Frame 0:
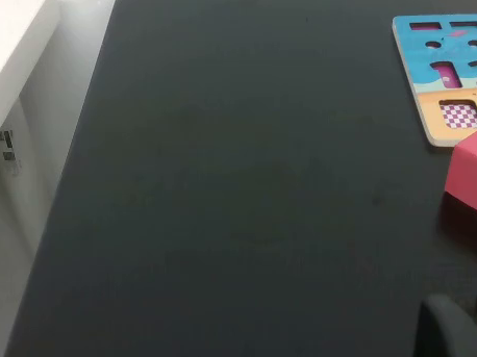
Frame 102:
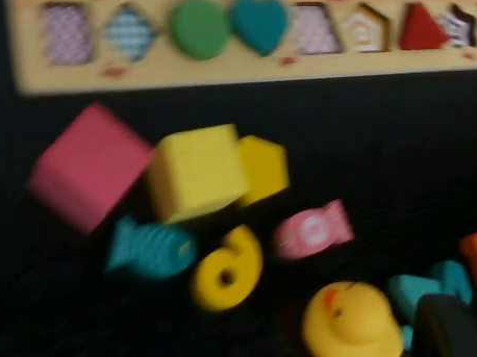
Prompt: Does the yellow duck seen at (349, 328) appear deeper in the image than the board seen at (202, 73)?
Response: no

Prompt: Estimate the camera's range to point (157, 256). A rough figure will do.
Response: 13 inches

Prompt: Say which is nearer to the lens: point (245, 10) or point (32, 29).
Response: point (32, 29)

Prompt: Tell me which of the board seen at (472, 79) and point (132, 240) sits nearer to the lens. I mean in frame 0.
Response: point (132, 240)

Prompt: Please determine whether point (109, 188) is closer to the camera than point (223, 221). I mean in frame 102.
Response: yes

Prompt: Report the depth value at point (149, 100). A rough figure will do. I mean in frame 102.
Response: 14 inches

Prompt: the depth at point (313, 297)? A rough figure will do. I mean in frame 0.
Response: 13 inches

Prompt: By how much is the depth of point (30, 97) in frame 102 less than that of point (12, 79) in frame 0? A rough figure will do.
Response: 8 inches

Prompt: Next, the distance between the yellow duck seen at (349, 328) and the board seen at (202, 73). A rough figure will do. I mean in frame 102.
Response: 7 inches

